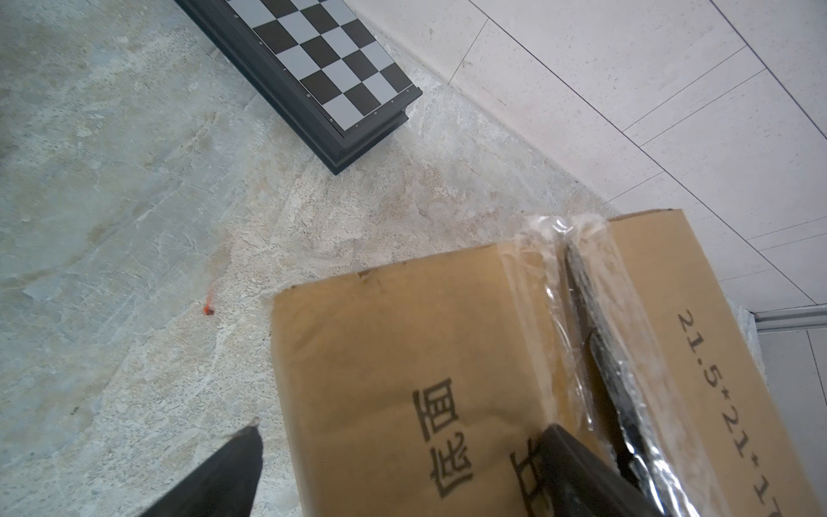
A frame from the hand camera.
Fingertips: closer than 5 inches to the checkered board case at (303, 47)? no
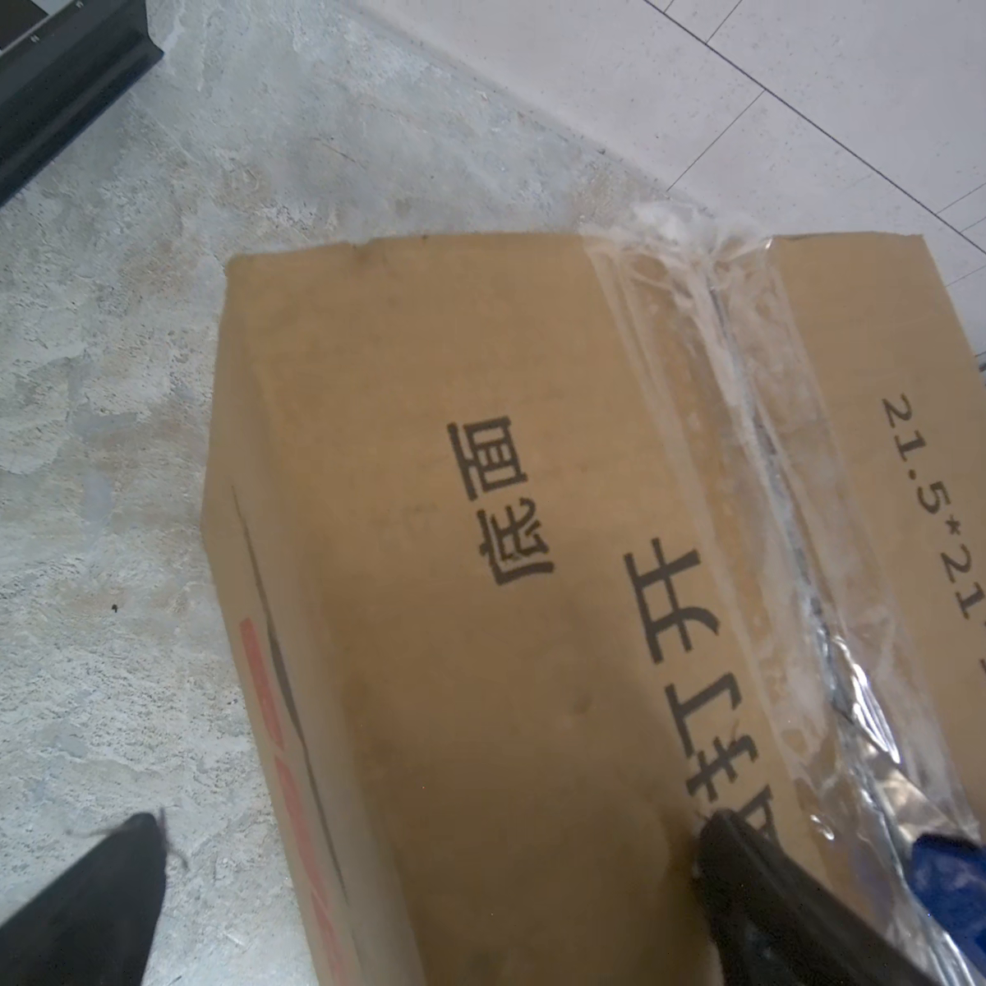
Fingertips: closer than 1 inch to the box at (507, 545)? no
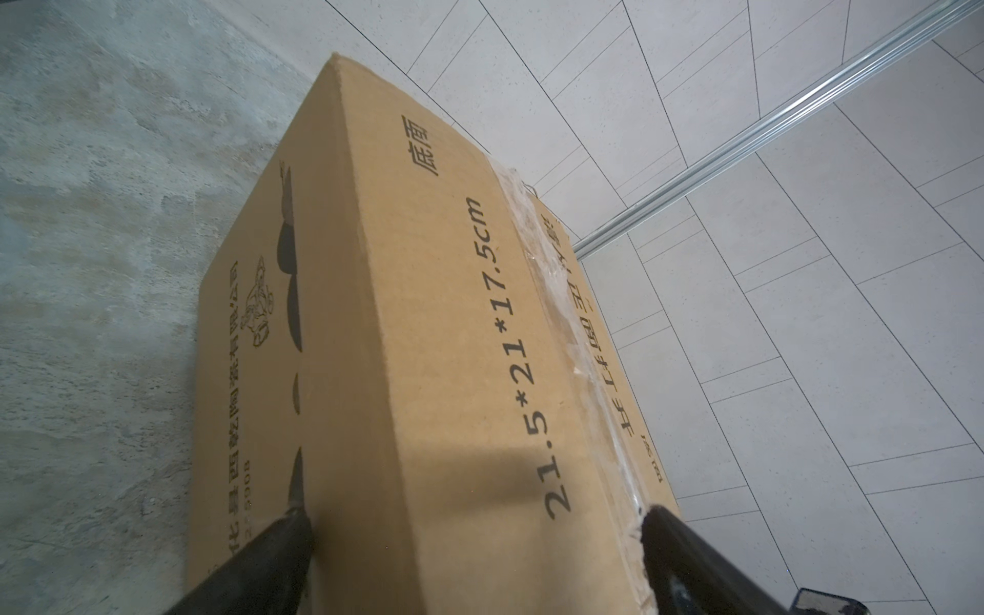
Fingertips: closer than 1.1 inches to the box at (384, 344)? no
